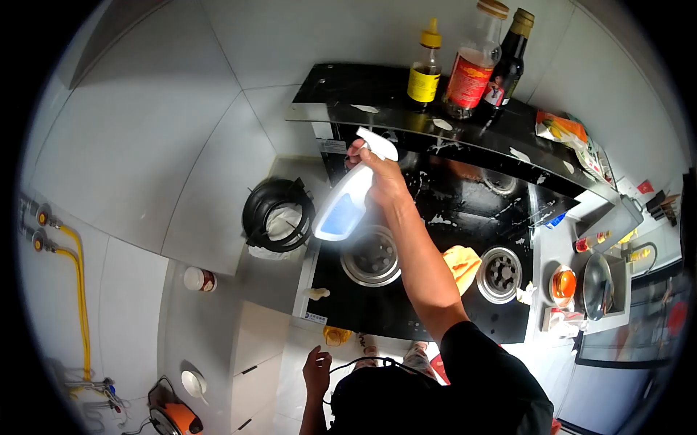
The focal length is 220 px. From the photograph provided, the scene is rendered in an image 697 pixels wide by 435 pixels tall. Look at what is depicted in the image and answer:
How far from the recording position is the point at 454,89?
29.2cm

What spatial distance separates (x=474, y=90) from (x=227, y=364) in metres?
1.166

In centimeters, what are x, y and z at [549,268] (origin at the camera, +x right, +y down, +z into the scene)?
(83.9, 19.2, 70.1)

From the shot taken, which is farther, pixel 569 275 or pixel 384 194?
pixel 569 275

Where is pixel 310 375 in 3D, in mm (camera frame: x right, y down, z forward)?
(-131, 403, 488)

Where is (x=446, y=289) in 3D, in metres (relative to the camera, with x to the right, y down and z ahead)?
(0.164, 0.122, 0.385)

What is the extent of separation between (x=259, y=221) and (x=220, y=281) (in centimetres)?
30.7

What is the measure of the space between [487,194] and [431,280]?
0.594 m

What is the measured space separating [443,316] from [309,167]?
727 millimetres

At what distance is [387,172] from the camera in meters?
0.393

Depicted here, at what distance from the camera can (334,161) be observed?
26.94 inches

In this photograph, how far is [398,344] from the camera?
1.325 metres

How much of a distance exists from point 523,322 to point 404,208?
73.5 centimetres

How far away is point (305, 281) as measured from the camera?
2.431 feet

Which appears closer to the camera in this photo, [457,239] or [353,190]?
[353,190]

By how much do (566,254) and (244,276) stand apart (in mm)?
1426

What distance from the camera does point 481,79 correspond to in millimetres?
245

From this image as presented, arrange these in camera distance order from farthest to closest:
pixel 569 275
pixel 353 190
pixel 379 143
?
pixel 569 275, pixel 353 190, pixel 379 143

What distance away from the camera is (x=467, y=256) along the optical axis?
0.724m

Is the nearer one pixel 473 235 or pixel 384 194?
pixel 384 194

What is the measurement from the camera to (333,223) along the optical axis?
48.3 cm

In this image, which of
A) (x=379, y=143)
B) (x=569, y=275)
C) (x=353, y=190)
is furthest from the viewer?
(x=569, y=275)

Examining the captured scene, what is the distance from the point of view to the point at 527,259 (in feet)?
2.384
